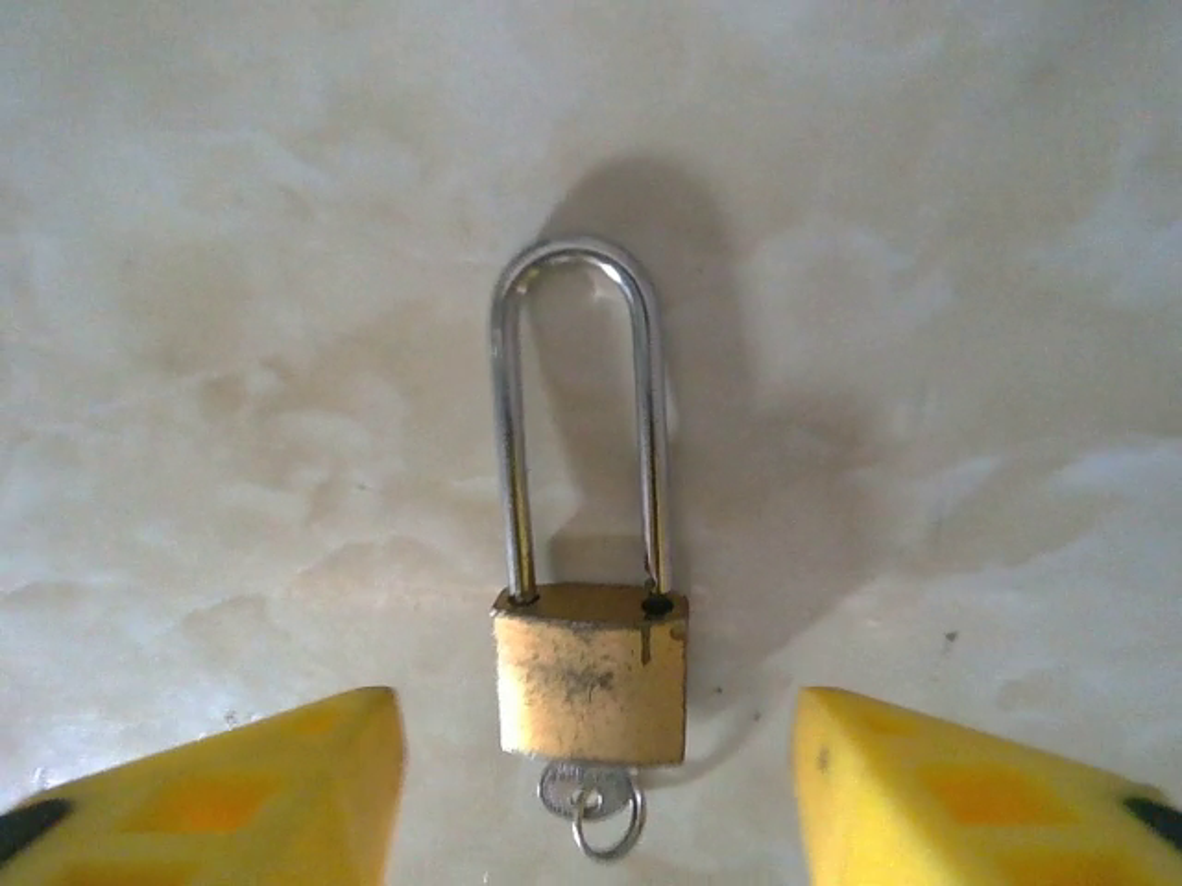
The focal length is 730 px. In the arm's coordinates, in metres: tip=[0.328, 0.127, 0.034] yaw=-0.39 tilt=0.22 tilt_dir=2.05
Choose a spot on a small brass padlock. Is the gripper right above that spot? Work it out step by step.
Small brass padlock: pixel (591, 674)
Going straight down, the gripper lands at: (610, 664)
Gap right in the image ≈ -0.002 m
Gap up in the image ≈ -0.002 m
Image right, in the arm's axes = (cos(yaw), sin(yaw)) = (cos(-0.39), sin(-0.39)) = (0.925, -0.380)
Image up, in the arm's axes = (-sin(yaw), cos(yaw)) = (0.380, 0.925)
Move = gap right * image right + gap up * image up = -0.002 * (0.925, -0.380) + (-0.002) * (0.380, 0.925) = (-0.003, -0.001) m
Goal = tip + move = (0.328, 0.127) + (-0.003, -0.001) = (0.325, 0.126) m
Length of the move = sqrt((-0.003)^2 + (-0.001)^2) = 0.003 m
Lined up (within 0.02 m)? 0.003 < 0.02, so yes
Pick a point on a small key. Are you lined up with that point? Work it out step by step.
Small key: pixel (588, 798)
Going straight down, the gripper lands at: (610, 664)
Gap right in the image ≈ -0.006 m
Gap up in the image ≈ -0.039 m
Image right, in the arm's axes = (cos(yaw), sin(yaw)) = (cos(-0.39), sin(-0.39)) = (0.925, -0.380)
Image up, in the arm's axes = (-sin(yaw), cos(yaw)) = (0.380, 0.925)
Move = gap right * image right + gap up * image up = -0.006 * (0.925, -0.380) + (-0.039) * (0.380, 0.925) = (-0.020, -0.034) m
Goal = tip + move = (0.328, 0.127) + (-0.020, -0.034) = (0.308, 0.093) m
Length of the move = sqrt((-0.020)^2 + (-0.034)^2) = 0.039 m
Lined up (within 0.02 m)? 0.039 >= 0.02, so no
